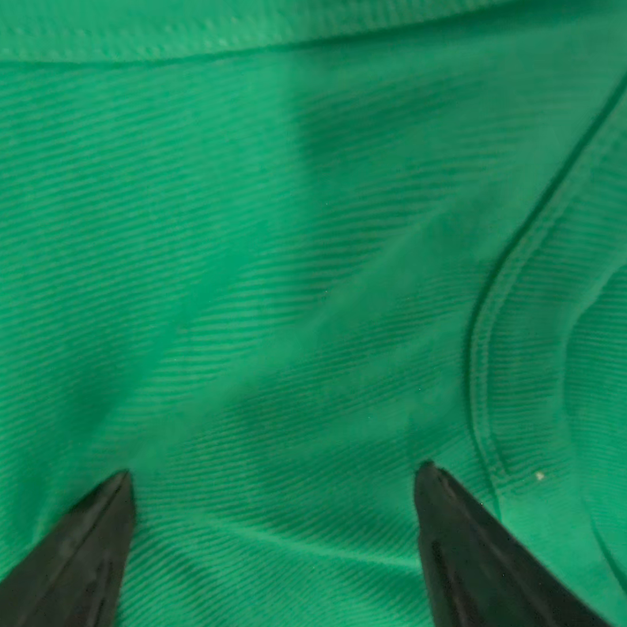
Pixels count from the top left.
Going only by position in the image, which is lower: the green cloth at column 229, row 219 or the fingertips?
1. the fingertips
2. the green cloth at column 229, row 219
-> 1. the fingertips
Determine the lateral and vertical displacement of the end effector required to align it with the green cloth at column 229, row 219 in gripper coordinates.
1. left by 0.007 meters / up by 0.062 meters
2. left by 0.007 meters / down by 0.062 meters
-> 1. left by 0.007 meters / up by 0.062 meters
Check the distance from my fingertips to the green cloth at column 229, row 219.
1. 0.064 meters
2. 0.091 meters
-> 1. 0.064 meters
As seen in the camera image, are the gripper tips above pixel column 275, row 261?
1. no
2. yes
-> 1. no
